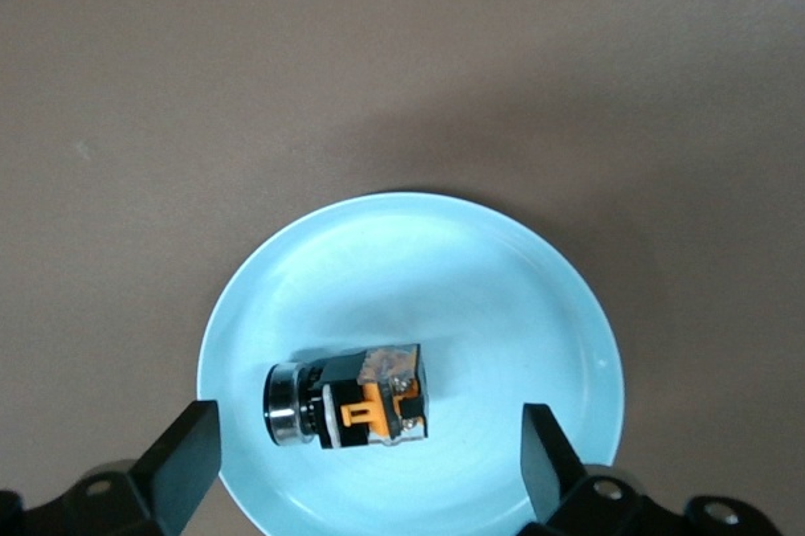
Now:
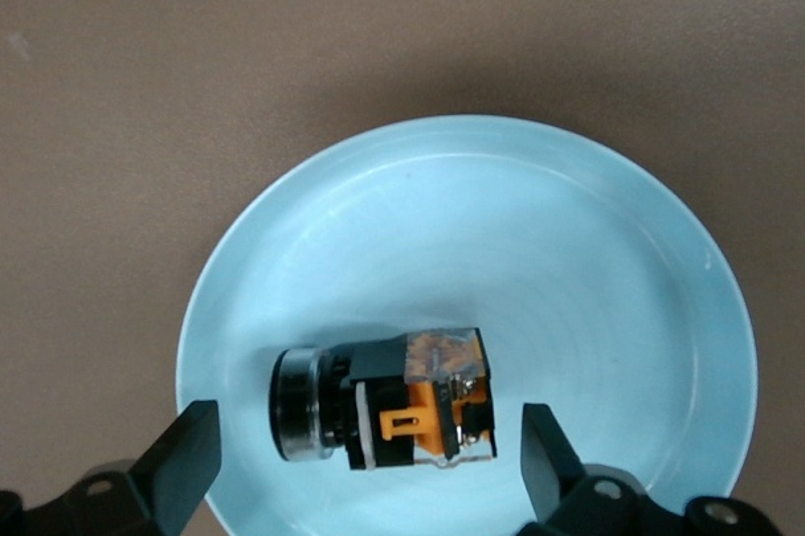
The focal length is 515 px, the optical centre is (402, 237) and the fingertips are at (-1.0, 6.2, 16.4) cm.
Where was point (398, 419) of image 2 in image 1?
[355, 411]
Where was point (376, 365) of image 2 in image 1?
[339, 372]
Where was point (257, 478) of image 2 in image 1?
[255, 457]
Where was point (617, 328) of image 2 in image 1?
[526, 342]
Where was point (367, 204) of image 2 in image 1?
[333, 254]
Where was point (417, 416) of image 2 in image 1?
[368, 408]
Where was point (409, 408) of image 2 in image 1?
[362, 402]
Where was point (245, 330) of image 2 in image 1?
[247, 350]
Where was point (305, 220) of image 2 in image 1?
[288, 267]
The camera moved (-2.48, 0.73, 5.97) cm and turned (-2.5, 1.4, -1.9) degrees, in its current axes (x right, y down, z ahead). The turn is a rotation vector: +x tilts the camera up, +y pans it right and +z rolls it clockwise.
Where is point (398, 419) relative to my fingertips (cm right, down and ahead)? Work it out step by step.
Match in image 1: (355, 411)
Lens distortion: small
Without the rotation = (355, 411) rotated by (2.5, -1.4, 1.9) degrees = (338, 385)
Disparity in x = 338 − 398 = -60 px
Pixels from centre = 338 − 402 = -64 px
Depth = (focal length × move right − pixels from centre × move ahead) ÷ disparity = (515 × (-2.48) − (-64) × 5.97) ÷ (-60) = (-1277.2 − (-382.08)) ÷ (-60) = -895.12 ÷ (-60) = 14.9 cm
Right of the camera = (x − centre x) × depth ÷ focal length = (398 − 402) × 14.9 ÷ 515 = -0.1 cm
Down from the camera = (y − centre y) × depth ÷ focal length = (419 − 237) × 14.9 ÷ 515 = 5.3 cm
Offset = (right, down, depth) − fingertips = (-0.1, 5.3, 14.9) − (-1.0, 6.2, 16.4) = (0.9, -0.9, -1.5) cm
Would the fingertips close on that exact spot? yes
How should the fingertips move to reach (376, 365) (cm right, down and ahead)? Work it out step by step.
Match in image 1: (339, 372)
Lens distortion: small
Without the rotation = (339, 372) rotated by (2.5, -1.4, 1.9) degrees = (323, 346)
Disparity in x = 323 − 376 = -53 px
Pixels from centre = 323 − 402 = -79 px
Depth = (focal length × move right − pixels from centre × move ahead) ÷ disparity = (515 × (-2.48) − (-79) × 5.97) ÷ (-53) = (-1277.2 − (-471.63)) ÷ (-53) = -805.57 ÷ (-53) = 15.2 cm
Right of the camera = (x − centre x) × depth ÷ focal length = (376 − 402) × 15.2 ÷ 515 = -0.8 cm
Down from the camera = (y − centre y) × depth ÷ focal length = (365 − 237) × 15.2 ÷ 515 = 3.8 cm
Offset = (right, down, depth) − fingertips = (-0.8, 3.8, 15.2) − (-1.0, 6.2, 16.4) = (0.2, -2.4, -1.2) cm
Would the fingertips close on that exact spot? no
